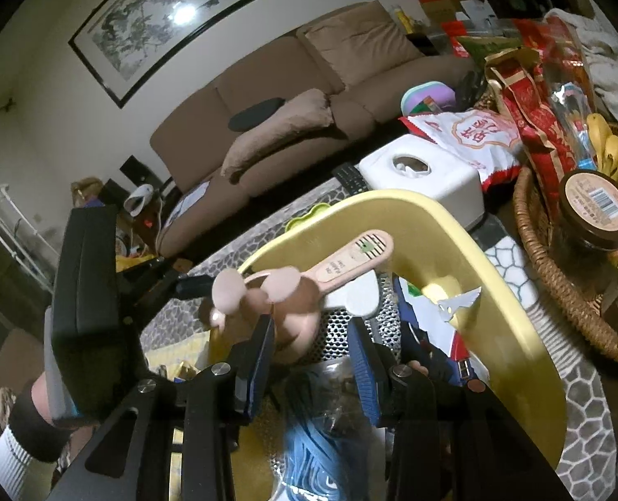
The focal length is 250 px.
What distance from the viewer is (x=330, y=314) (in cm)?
18.4

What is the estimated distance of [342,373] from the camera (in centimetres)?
15.8

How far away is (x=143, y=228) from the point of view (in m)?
1.180

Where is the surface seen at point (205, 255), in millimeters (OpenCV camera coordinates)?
(-531, 23, 1239)

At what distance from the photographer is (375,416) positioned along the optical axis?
67 millimetres

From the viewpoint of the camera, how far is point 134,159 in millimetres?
1414

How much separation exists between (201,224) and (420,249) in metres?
1.084

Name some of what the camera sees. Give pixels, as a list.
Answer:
- brown-lidded jar [591, 213]

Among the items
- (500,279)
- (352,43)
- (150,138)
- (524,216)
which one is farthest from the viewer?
(150,138)

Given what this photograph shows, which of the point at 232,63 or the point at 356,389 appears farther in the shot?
the point at 232,63

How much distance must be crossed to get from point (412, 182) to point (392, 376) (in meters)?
0.260

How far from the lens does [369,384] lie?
0.260ft

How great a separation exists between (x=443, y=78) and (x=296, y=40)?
893mm

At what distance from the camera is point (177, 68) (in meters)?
1.212

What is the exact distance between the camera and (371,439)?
0.392 ft

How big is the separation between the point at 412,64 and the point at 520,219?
4.134ft

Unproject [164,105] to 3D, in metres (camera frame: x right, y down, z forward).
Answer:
(-0.995, -1.008, 1.341)

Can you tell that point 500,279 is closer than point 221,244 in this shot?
Yes
